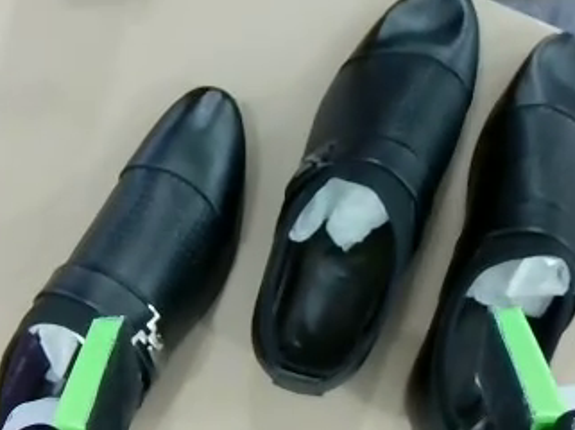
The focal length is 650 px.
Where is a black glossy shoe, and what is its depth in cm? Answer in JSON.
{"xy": [149, 264], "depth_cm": 35.6}
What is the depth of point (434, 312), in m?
0.403
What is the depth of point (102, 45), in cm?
45.1
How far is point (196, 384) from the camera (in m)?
0.403
